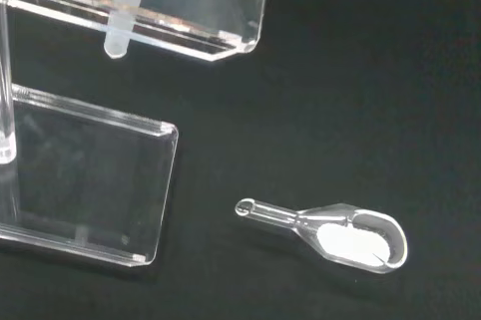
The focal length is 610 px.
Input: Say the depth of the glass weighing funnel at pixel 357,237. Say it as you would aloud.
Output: Thirty-seven centimetres.
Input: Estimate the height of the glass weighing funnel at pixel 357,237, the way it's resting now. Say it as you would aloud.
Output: Two centimetres.
